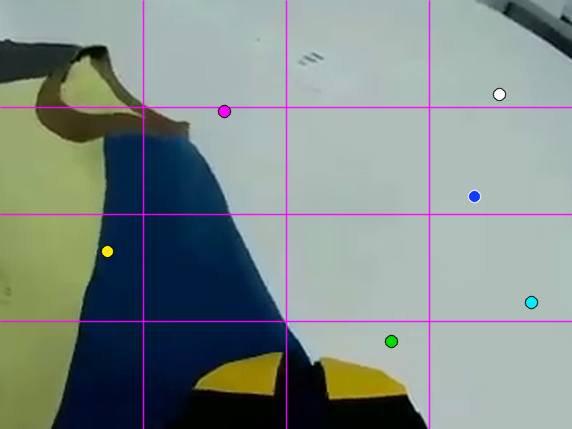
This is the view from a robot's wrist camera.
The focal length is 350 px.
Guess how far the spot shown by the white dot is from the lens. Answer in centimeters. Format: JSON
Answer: {"estimate_cm": 29.0}
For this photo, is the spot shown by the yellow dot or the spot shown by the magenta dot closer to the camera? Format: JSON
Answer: {"estimate": "spot shown by the yellow dot"}
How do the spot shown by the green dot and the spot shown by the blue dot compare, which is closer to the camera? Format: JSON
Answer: {"estimate": "spot shown by the green dot"}
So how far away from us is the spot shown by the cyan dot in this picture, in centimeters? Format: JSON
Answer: {"estimate_cm": 15.3}
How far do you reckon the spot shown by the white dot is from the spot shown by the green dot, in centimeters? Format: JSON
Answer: {"estimate_cm": 28.5}
